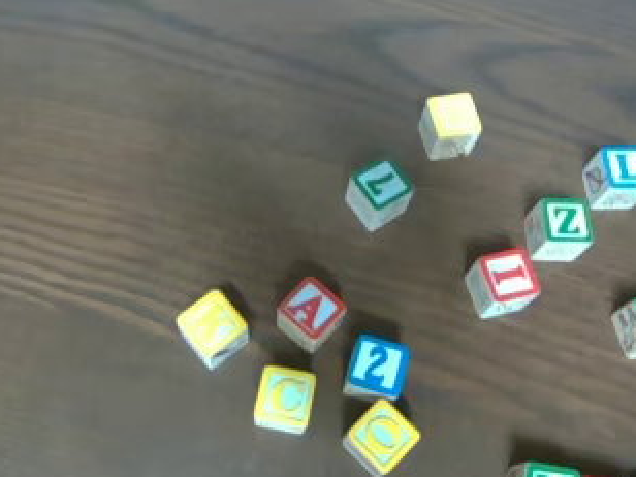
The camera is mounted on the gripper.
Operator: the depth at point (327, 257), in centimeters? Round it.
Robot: 43 centimeters.
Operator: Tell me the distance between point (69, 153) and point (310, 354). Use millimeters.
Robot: 212 millimeters.
